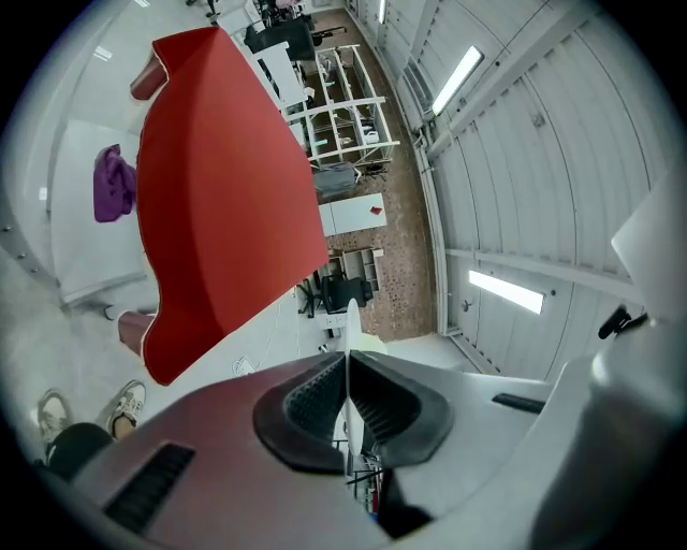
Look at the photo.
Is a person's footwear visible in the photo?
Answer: Yes, a pair of shoes can be seen near the lower left.
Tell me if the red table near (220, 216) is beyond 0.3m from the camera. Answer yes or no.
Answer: No
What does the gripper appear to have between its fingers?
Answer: A thin white object
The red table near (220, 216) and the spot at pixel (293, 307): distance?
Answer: 1.96m
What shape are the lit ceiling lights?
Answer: The lit ceiling lights are long, narrow rectangles.
